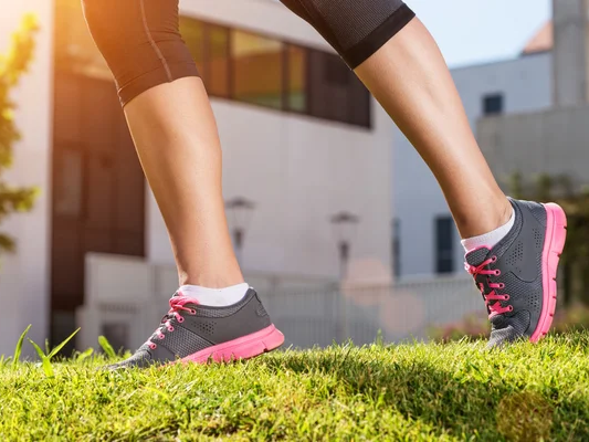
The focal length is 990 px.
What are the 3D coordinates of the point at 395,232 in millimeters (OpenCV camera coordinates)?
(3837, 443, 37896)

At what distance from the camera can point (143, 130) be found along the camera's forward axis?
254 centimetres

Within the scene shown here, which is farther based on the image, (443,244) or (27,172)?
(443,244)

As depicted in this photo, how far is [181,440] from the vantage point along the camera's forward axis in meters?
1.92

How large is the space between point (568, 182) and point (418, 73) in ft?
51.7

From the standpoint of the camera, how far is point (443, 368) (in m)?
2.23

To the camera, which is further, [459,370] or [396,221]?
[396,221]

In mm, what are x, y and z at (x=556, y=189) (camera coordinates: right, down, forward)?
(4684, -563, 17753)

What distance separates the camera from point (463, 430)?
1.86m

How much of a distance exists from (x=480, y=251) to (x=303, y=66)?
70.3ft

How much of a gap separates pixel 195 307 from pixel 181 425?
0.55 m

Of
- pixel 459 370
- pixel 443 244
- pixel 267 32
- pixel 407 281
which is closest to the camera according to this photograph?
pixel 459 370

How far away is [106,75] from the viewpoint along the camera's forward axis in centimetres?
2001

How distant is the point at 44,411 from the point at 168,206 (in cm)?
63

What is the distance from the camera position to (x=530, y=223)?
98.9 inches

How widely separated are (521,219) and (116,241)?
17960 mm

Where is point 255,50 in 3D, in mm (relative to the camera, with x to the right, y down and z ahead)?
(-887, -3915, 22784)

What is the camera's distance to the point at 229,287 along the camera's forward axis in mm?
2514

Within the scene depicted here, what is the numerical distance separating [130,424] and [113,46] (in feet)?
3.38

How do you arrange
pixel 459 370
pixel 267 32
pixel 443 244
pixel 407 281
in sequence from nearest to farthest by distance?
pixel 459 370
pixel 407 281
pixel 267 32
pixel 443 244

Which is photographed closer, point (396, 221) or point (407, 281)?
point (407, 281)

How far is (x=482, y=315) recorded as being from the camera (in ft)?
46.3

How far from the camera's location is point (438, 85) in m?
2.38
